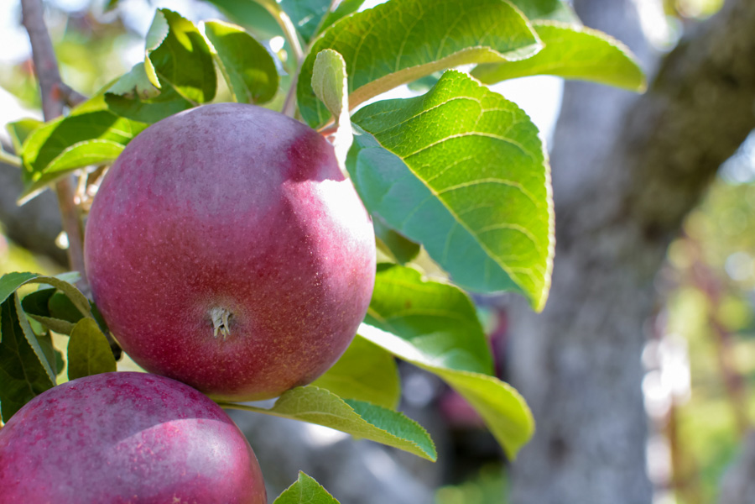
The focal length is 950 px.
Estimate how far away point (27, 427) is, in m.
0.223
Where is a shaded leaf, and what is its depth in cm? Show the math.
Location: (462, 184)
Edges: (385, 100), (549, 285)
Size in pixels = sqrt((549 - 385)**2 + (285 - 100)**2) = 247 px
Actual size ~ 6.5 cm
Depth = focal length * actual size / size in pixels = 950 * 6.5 / 247 = 25.0 cm
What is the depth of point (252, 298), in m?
0.237
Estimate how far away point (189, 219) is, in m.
0.231
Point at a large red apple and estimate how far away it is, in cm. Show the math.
Location: (231, 252)
Edges: (148, 128), (316, 375)
Size in pixels = sqrt((316 - 148)**2 + (375 - 128)**2) = 299 px
Actual size ~ 7.5 cm
Depth = focal length * actual size / size in pixels = 950 * 7.5 / 299 = 23.8 cm
